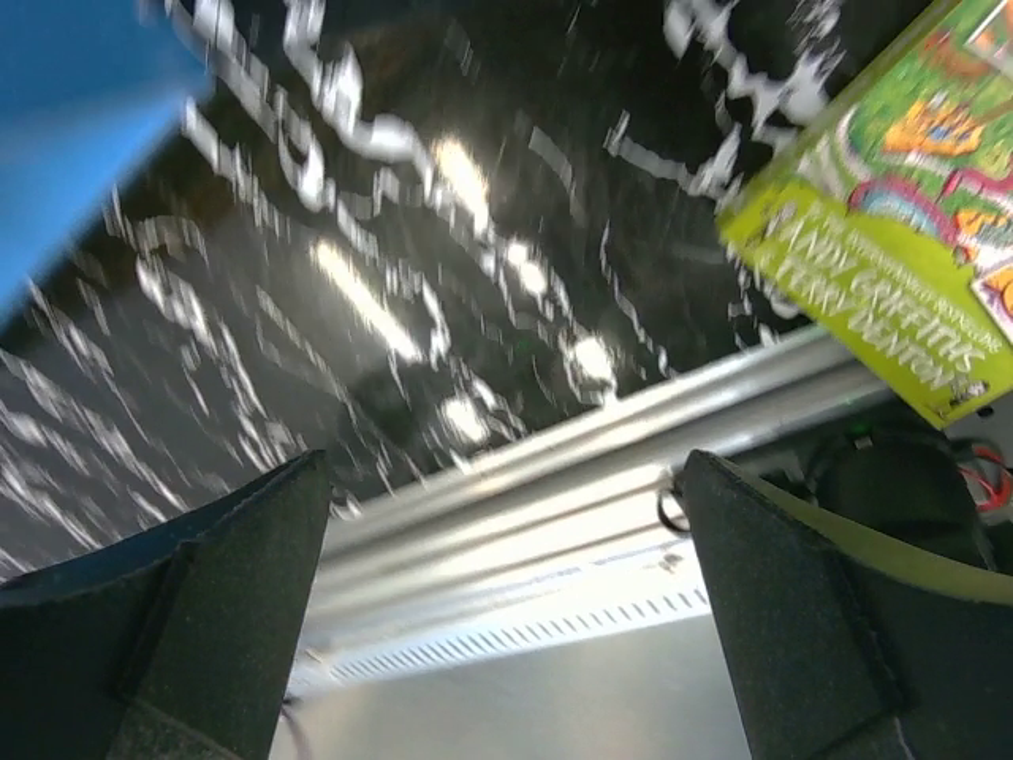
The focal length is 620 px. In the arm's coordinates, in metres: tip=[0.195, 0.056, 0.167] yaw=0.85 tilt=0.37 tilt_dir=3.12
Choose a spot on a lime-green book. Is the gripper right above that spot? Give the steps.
Lime-green book: at (877, 220)
Spot straight below the gripper: (595, 235)
Offset right in the picture ~ 0.106 m
Offset up in the picture ~ 0.023 m
Picture right, in the arm's axes = (cos(yaw), sin(yaw)) = (cos(0.85), sin(0.85)) = (0.660, 0.751)
Picture up, in the arm's axes = (-sin(yaw), cos(yaw)) = (-0.751, 0.660)
Move = offset right * picture right + offset up * picture up = 0.106 * (0.660, 0.751) + 0.023 * (-0.751, 0.660) = (0.053, 0.095) m
New position = tip + move = (0.195, 0.056) + (0.053, 0.095) = (0.248, 0.151) m
Length of the move = sqrt(0.053**2 + 0.095**2) = 0.109 m
Lined up (within 0.02 m)? 0.109 >= 0.02, so no
